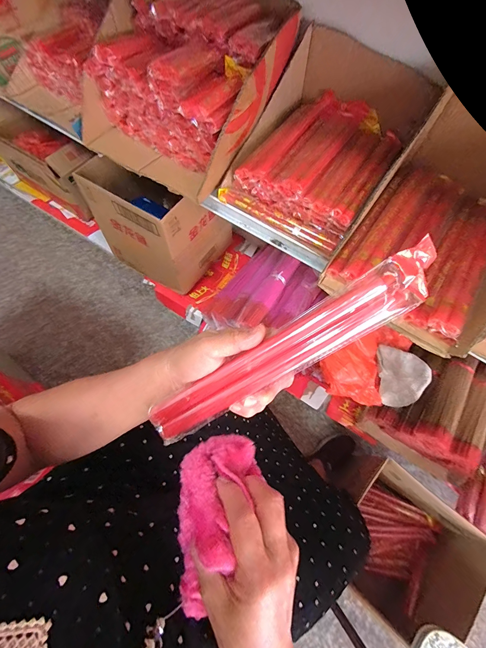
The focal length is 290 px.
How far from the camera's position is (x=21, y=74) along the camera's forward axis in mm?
898

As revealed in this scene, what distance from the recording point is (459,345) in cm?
47.8

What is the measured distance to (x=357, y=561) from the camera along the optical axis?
51.8cm

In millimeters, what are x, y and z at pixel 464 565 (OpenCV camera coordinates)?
(561, 613, 742)

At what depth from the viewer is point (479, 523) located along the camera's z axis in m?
0.762

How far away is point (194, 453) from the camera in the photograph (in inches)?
10.35

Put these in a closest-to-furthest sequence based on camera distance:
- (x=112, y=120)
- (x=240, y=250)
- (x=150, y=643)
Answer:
(x=150, y=643)
(x=112, y=120)
(x=240, y=250)

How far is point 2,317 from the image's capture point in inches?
54.85

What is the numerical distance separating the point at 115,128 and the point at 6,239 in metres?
1.476

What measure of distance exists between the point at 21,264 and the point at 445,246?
6.186 feet

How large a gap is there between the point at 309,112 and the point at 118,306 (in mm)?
1090

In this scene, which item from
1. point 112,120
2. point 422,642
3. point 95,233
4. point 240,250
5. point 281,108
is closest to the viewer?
point 422,642

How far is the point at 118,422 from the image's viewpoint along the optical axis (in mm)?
302

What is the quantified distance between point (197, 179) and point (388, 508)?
1.067m

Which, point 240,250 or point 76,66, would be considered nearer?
point 76,66

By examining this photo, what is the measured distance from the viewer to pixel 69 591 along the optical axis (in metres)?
0.189

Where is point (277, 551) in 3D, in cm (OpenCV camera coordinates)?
(2.5, 17.0, 21.8)

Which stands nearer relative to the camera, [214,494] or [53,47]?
[214,494]

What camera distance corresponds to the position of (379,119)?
616mm

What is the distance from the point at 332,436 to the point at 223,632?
3.106 ft

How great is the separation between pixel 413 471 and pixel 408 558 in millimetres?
285

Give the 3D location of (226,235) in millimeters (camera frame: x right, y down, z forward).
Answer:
(-70, -369, 1214)

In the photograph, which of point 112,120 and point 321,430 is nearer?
point 112,120
